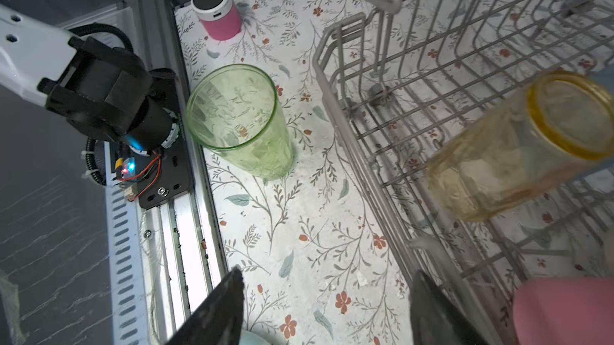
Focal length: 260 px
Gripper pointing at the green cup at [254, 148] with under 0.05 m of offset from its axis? No.
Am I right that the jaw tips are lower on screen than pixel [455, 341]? No.
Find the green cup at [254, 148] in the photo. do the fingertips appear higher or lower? Lower.
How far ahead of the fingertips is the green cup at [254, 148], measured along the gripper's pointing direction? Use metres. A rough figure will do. 0.14
